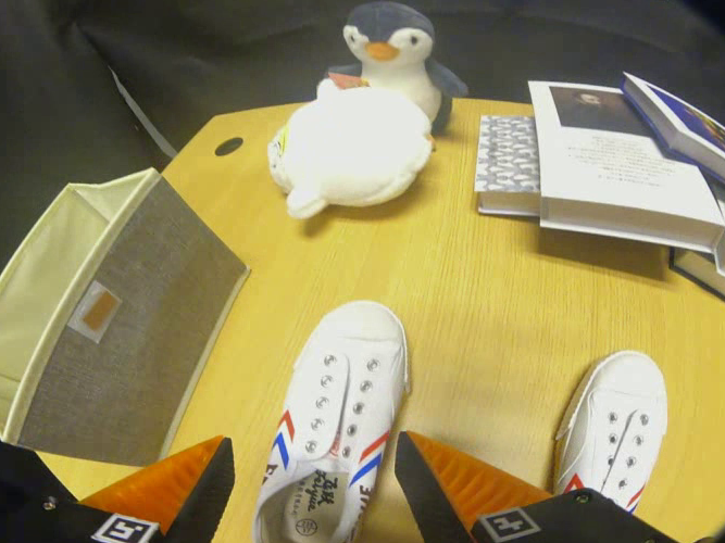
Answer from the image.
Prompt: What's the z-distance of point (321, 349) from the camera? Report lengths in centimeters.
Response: The distance from the camera to point (321, 349) is 24.1 centimeters.

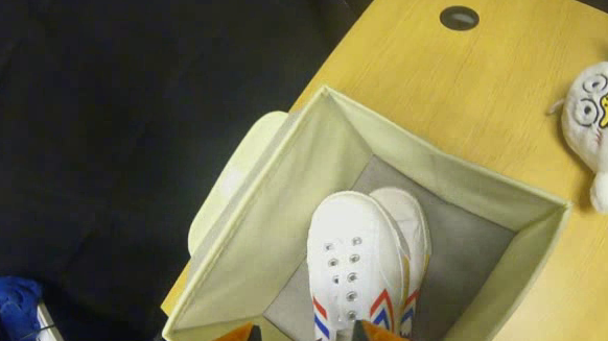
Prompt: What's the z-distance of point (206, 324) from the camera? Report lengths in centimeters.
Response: The distance from the camera to point (206, 324) is 28.6 centimeters.

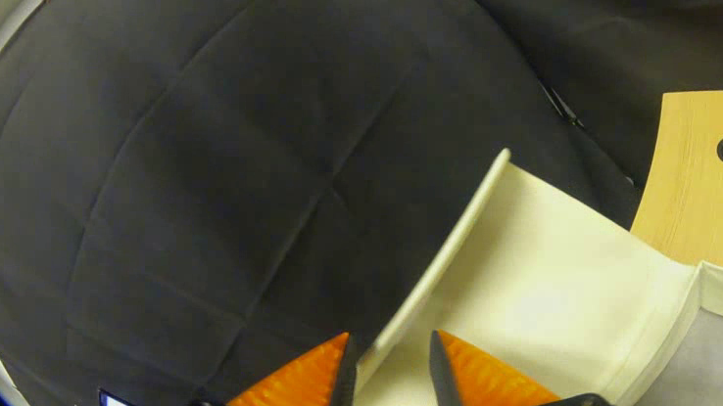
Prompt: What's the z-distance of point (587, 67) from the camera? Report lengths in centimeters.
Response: The distance from the camera to point (587, 67) is 51.7 centimeters.

